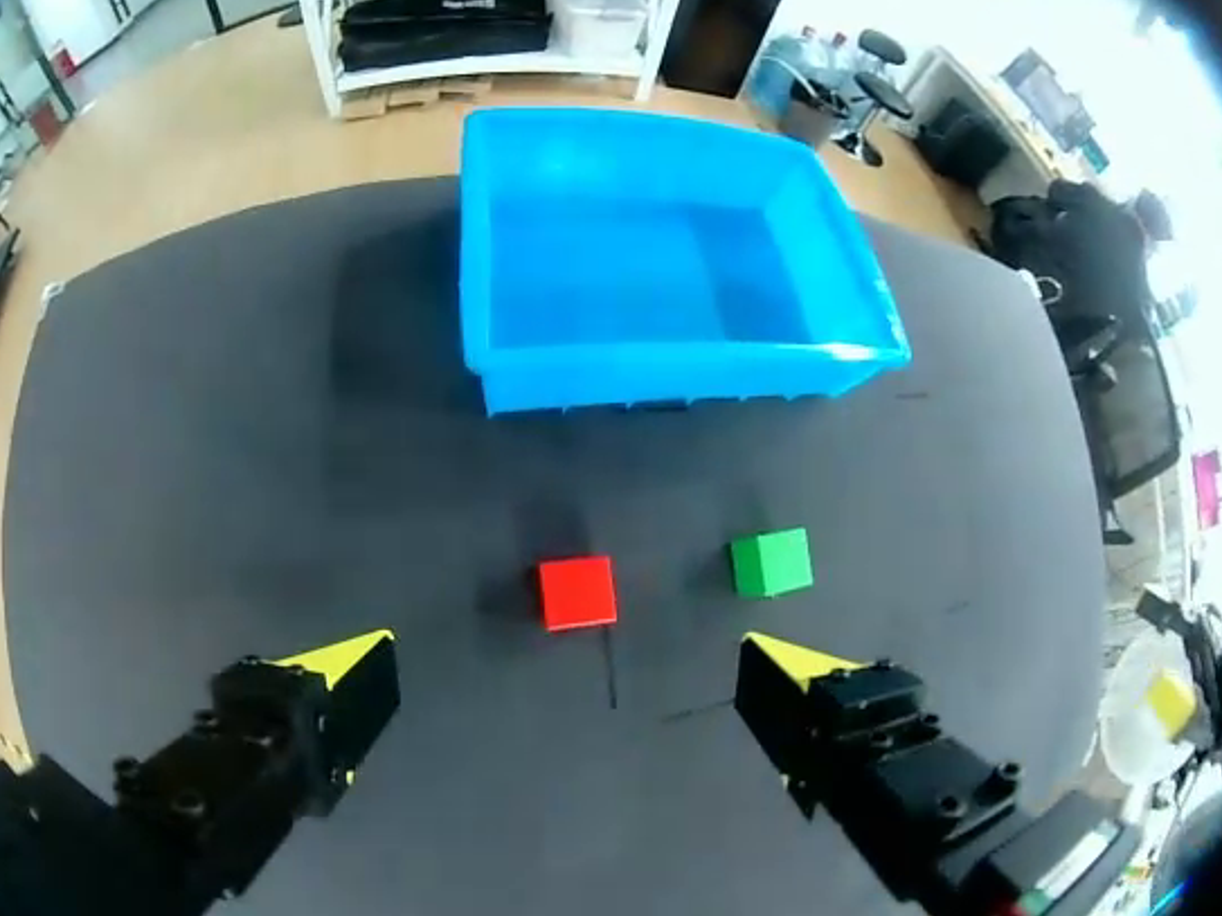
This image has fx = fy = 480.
Question: Which has fewer pixel columns between it and the image's left edge: the green cube @ (770,561) or the red cube @ (577,593)?
Answer: the red cube

Question: Suppose the red cube @ (577,593) is dragged straight away from the green cube @ (770,561). Which way does it move in the camera's view, right or left?
Answer: left

